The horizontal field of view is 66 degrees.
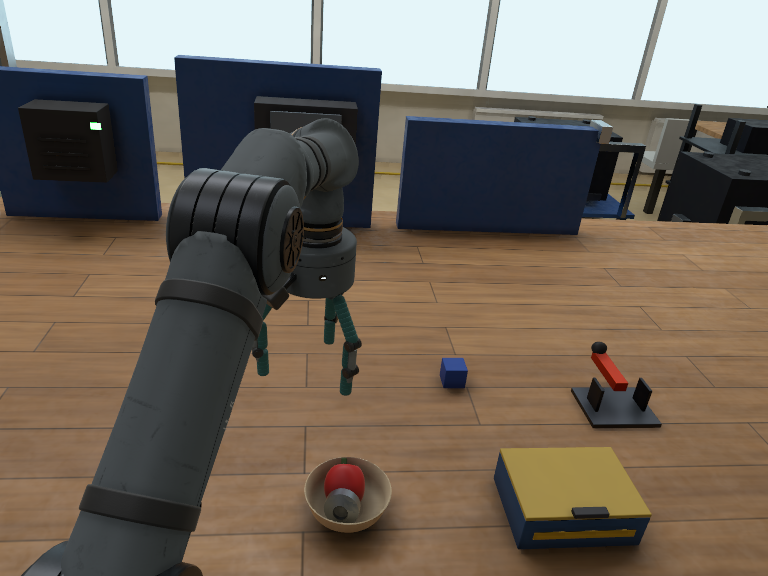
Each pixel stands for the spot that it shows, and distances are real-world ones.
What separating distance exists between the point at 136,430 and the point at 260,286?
132 millimetres

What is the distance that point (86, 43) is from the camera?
4.899 metres

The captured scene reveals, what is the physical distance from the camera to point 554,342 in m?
1.591

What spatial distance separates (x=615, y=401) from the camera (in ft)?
4.482

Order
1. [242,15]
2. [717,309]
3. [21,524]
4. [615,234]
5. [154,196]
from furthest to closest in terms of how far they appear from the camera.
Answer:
[242,15] → [615,234] → [154,196] → [717,309] → [21,524]

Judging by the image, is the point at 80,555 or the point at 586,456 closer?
the point at 80,555

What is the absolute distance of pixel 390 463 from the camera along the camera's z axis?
1157 mm

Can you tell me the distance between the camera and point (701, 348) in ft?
5.325

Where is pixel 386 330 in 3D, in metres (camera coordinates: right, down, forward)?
(0.007, 0.113, 1.577)

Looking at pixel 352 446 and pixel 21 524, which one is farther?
pixel 352 446

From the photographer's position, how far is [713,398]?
1.426 m

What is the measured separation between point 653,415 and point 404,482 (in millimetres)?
612

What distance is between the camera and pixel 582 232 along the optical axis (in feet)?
7.576

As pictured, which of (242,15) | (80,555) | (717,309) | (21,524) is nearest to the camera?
(80,555)

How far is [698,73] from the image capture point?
552.7 centimetres

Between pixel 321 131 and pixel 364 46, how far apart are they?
15.981 ft

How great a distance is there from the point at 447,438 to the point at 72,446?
2.404 ft

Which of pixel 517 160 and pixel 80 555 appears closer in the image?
pixel 80 555

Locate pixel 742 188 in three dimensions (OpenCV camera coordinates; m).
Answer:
(1.796, -0.499, 2.971)

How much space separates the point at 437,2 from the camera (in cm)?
501.4

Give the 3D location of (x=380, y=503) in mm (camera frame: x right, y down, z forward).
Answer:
(-6, 379, 1043)

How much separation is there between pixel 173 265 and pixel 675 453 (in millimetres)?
1180

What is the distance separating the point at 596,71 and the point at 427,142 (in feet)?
13.455
